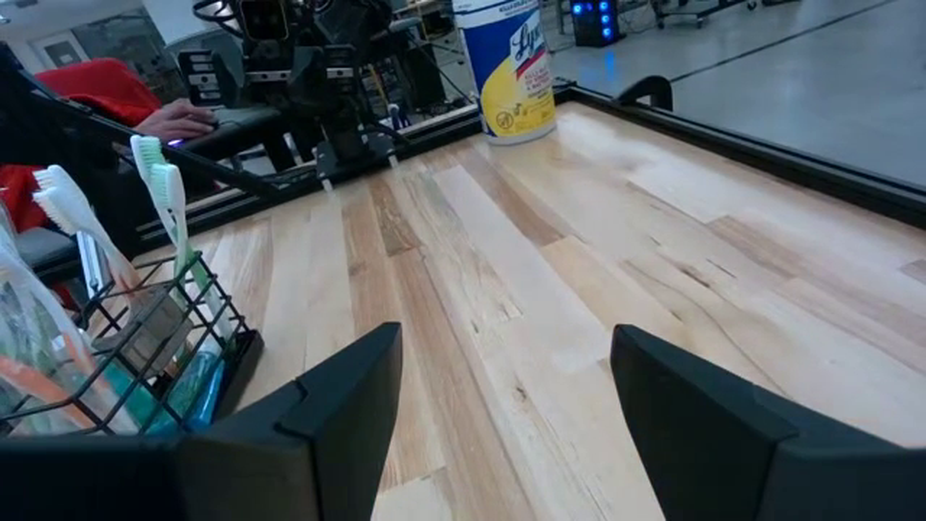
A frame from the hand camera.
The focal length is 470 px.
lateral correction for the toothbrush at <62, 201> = left
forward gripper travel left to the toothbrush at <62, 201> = 17.4 cm
